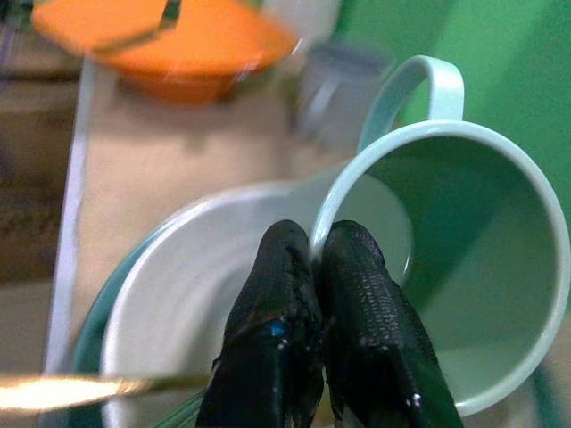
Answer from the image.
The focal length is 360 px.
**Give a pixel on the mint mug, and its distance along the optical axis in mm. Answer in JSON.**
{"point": [464, 268], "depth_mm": 132}

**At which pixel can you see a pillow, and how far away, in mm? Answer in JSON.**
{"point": null, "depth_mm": null}

